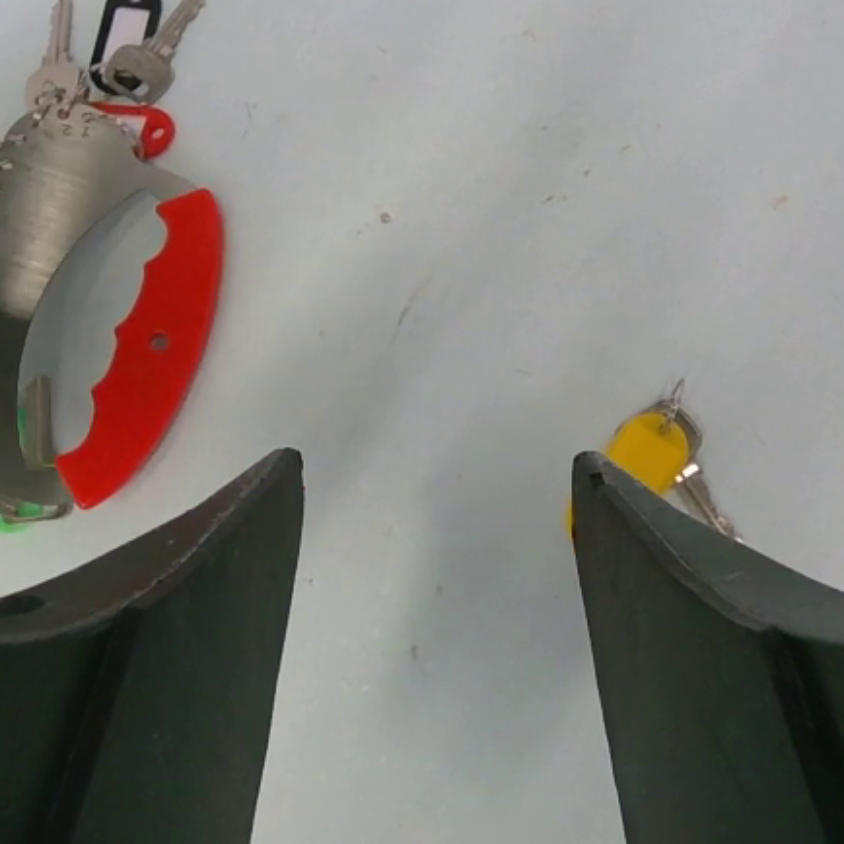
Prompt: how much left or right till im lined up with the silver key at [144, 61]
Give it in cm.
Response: 11.4cm to the left

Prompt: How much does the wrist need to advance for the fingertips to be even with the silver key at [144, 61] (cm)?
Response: 20.1cm

